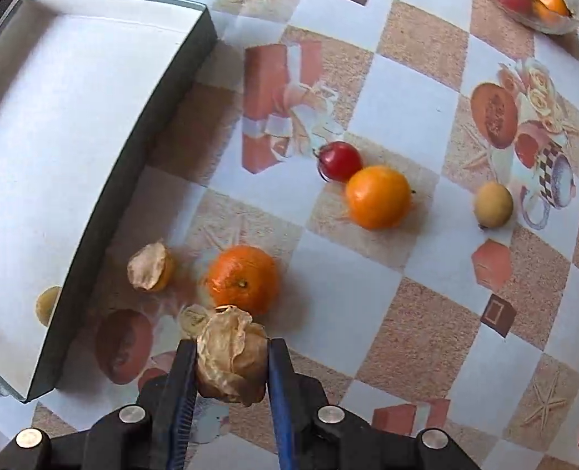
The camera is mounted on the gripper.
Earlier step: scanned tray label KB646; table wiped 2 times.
Prompt: How far is the point at (83, 330) from the spot near (233, 360)? Measure in mm. Format: JSON
Response: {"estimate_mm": 152}

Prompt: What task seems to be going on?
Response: The gripper seems to be picking up small items from the table, perhaps to put them in the tray.

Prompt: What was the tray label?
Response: KB646

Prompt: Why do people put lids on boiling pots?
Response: A lid traps heat, so the water boils faster and uses less energy.

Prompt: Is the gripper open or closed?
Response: Partly open, around a tan item

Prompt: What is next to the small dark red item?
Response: A round orange fruit is right next to it.

